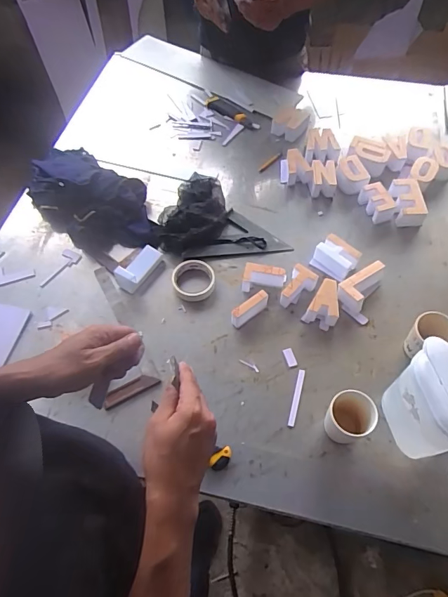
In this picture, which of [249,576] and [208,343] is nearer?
[208,343]

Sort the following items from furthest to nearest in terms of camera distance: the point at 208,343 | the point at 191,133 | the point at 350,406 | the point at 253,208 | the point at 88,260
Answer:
the point at 191,133, the point at 253,208, the point at 88,260, the point at 208,343, the point at 350,406

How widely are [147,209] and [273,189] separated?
1.046 ft

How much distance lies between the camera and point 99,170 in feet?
3.302

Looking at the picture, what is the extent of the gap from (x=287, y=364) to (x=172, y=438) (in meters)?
0.410

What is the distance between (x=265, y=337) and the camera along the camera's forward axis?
81.9cm

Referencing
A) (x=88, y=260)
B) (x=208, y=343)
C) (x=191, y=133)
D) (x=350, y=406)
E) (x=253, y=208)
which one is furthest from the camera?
(x=191, y=133)

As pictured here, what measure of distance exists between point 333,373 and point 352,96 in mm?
876

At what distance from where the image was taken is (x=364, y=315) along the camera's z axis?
0.833 metres

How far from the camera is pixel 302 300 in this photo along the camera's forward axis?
861mm

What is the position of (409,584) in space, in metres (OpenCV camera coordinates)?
(0.552, 0.848, 1.212)

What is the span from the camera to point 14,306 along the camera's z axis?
87.4 centimetres

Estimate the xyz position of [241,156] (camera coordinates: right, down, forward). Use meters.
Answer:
(0.048, -0.377, 1.089)

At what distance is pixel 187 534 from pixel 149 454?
0.084 metres

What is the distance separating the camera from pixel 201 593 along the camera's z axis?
2.744ft

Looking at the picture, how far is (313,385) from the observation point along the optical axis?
2.508 feet

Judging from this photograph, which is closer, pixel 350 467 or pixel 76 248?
pixel 350 467

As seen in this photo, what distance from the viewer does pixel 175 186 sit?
3.419 feet

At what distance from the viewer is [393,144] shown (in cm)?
104.0

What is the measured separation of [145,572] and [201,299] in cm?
54.7

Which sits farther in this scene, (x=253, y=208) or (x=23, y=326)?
(x=253, y=208)

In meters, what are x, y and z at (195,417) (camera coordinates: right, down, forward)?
(-0.030, 0.124, 0.427)

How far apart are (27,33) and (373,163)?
223.2cm
